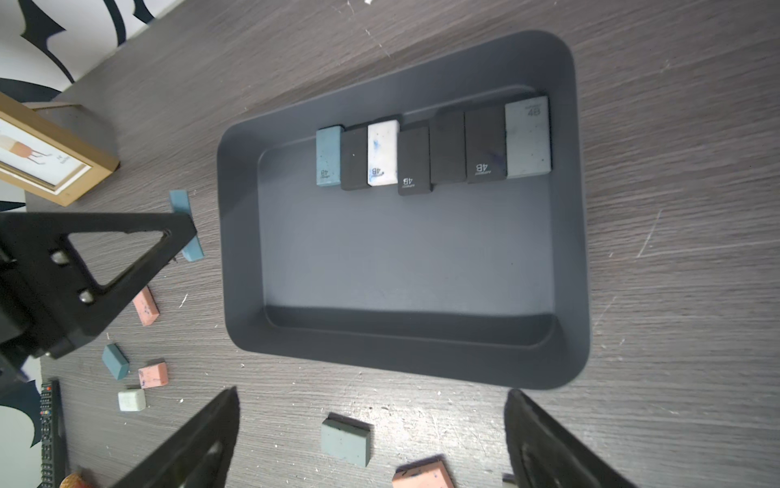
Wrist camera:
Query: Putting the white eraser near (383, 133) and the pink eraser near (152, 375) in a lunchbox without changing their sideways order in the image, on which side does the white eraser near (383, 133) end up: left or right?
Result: right
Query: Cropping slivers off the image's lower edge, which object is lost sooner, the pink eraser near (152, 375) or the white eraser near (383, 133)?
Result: the pink eraser
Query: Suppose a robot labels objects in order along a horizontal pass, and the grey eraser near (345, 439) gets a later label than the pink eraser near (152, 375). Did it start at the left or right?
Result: left
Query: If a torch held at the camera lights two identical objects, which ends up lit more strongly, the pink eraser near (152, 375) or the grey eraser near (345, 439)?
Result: the grey eraser
